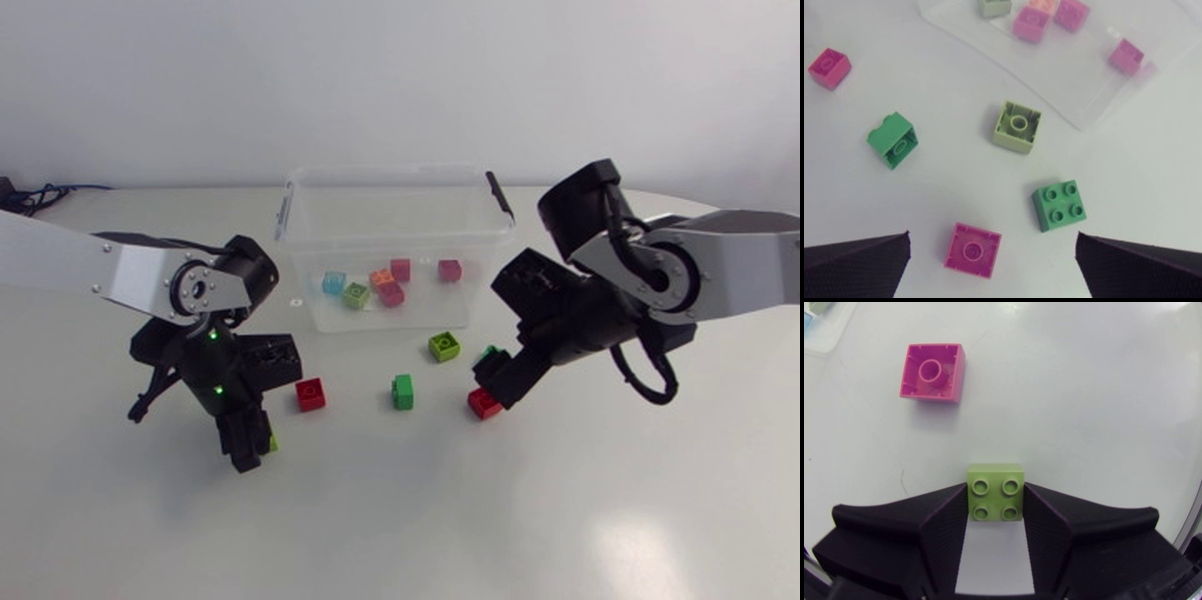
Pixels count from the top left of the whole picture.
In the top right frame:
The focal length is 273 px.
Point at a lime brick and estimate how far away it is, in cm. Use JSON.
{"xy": [1015, 125], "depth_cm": 21.5}
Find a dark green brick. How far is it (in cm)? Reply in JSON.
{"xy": [1060, 204], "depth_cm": 19.3}
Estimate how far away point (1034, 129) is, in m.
0.213
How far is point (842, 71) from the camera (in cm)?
21.8
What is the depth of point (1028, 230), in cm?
20.3
